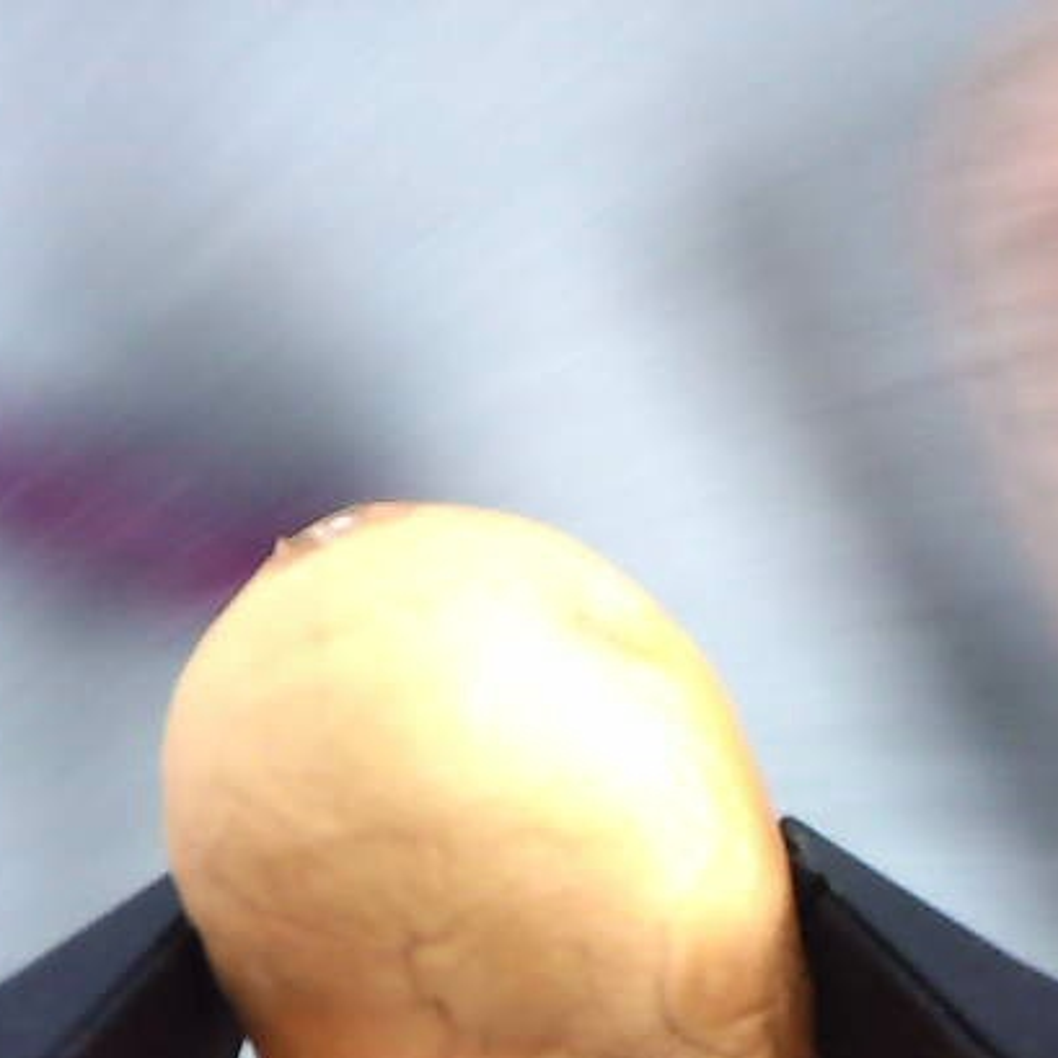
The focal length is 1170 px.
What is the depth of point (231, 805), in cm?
9.4
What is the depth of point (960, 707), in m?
0.378
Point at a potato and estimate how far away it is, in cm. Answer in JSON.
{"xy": [474, 839], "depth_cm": 8.9}
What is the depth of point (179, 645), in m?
0.340
